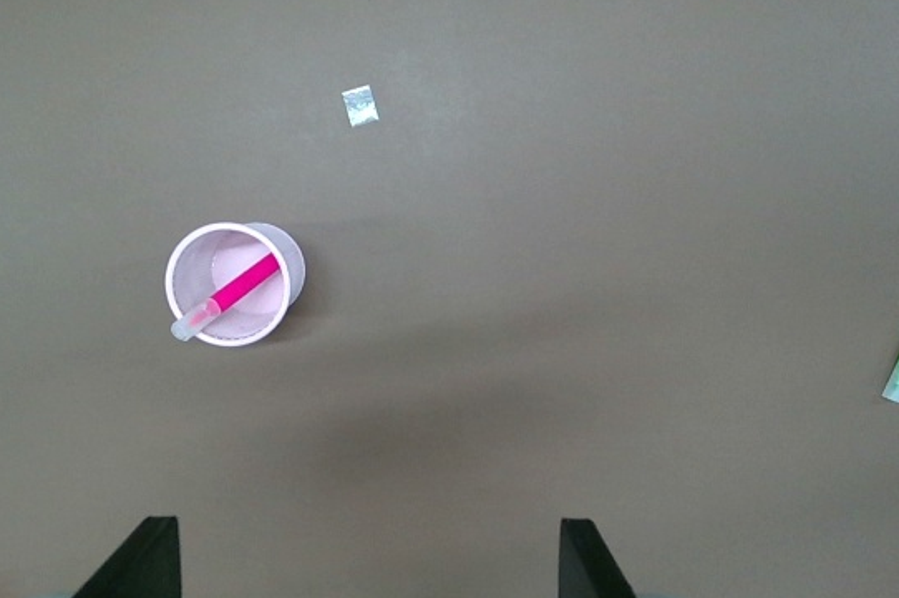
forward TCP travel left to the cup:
347 mm.
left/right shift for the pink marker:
146 mm to the left.
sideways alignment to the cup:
155 mm to the left.
